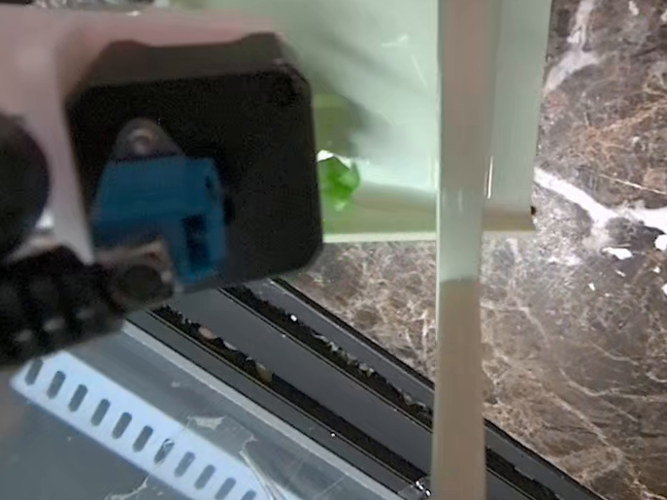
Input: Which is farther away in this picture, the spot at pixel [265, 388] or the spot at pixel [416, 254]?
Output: That's the spot at pixel [265, 388].
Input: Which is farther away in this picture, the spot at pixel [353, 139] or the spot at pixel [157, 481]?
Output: That's the spot at pixel [157, 481].
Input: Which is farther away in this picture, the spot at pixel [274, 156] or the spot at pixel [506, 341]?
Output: That's the spot at pixel [506, 341].
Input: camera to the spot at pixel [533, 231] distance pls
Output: Roughly 23.2 cm from the viewpoint.
